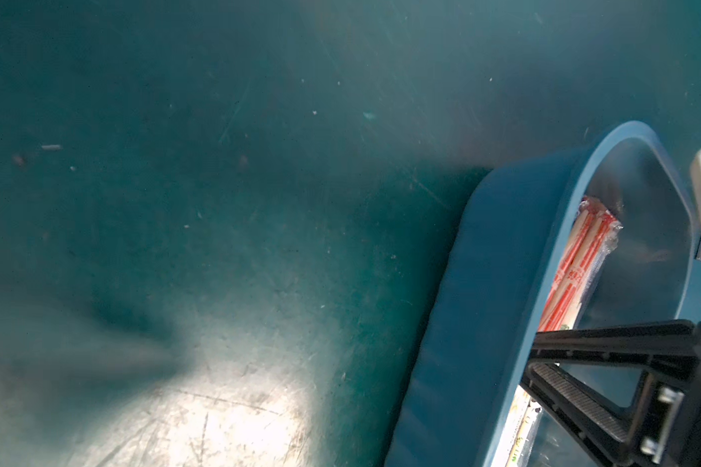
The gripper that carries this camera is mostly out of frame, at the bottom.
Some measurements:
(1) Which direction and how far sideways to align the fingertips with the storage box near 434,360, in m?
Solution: Right 0.021 m.
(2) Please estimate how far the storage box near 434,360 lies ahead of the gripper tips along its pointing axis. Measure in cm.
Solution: About 6.2 cm.
